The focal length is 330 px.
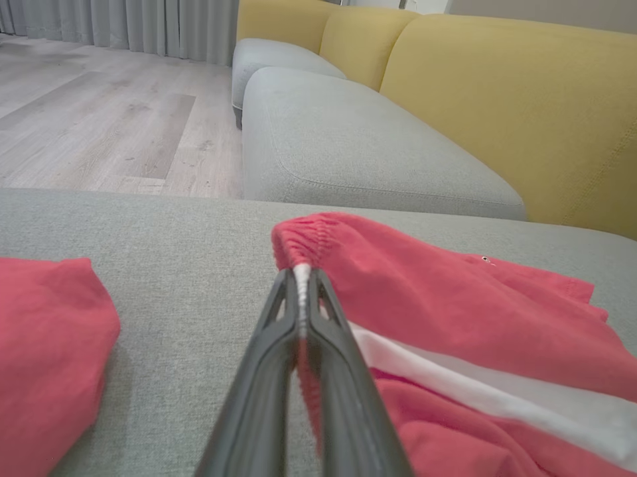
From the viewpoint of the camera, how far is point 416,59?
4.187 ft

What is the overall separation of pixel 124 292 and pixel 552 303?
0.282 metres

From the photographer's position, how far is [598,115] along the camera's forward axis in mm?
638

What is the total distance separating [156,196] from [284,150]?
0.336 meters

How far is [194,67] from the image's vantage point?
277.7 cm

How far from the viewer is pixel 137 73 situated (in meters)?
2.218

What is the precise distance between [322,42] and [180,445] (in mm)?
2753

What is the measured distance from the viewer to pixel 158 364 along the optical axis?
0.177 meters

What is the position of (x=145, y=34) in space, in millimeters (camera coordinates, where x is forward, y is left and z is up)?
(2860, 1554, 1844)

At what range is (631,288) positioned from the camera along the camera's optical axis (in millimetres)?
380

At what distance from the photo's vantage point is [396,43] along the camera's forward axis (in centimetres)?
143.8

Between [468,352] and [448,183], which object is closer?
[468,352]

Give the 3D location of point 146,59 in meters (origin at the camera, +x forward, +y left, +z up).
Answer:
(2.687, 1.446, 1.521)

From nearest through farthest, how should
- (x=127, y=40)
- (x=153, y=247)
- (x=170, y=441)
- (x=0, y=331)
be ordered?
(x=0, y=331) → (x=170, y=441) → (x=153, y=247) → (x=127, y=40)

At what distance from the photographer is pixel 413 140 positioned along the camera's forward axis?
2.538ft

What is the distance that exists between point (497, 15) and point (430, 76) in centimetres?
47.9

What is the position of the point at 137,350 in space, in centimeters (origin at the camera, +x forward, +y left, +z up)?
(18.1, 10.6, -6.6)

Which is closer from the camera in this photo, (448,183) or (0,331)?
(0,331)

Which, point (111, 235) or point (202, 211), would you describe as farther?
point (202, 211)

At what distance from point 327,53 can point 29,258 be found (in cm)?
241.9

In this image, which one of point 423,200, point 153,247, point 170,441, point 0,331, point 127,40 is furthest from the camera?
point 127,40

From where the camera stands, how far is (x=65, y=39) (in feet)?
8.900

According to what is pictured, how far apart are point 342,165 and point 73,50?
3.108 m
